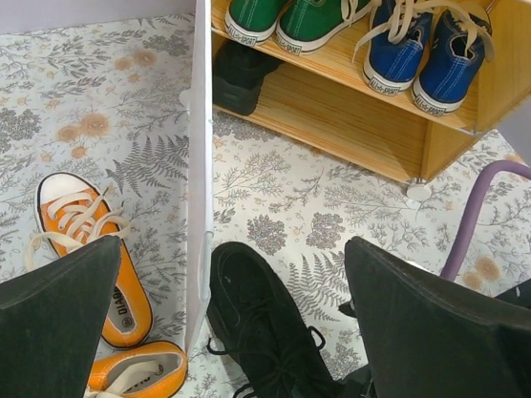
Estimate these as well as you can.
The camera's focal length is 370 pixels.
Input: Which side of the orange shoe at (75, 216), right or left in the camera view, faces away from the black shoe at (253, 314)?
Output: Left
Input: To wedge a folded napkin into the gap between the black shoe at (253, 314) and the orange shoe at (75, 216), which side of the black shoe at (253, 314) should it go against, from the camera's view: right or left?
Output: Left
